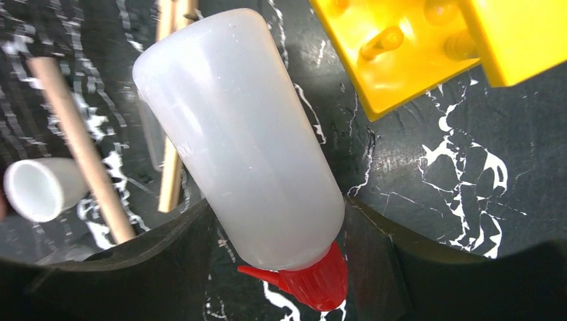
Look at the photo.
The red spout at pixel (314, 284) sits 0.139 m from the camera.
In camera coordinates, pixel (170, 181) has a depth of 0.212 m.
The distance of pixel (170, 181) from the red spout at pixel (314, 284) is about 0.130 m.
